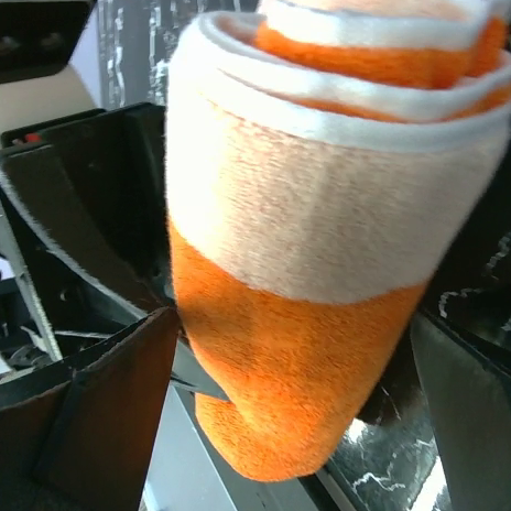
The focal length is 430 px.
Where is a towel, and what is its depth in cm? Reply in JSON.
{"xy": [338, 131], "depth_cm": 8.6}
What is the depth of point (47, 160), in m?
0.153
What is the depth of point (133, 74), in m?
0.429
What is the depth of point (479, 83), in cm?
9.2
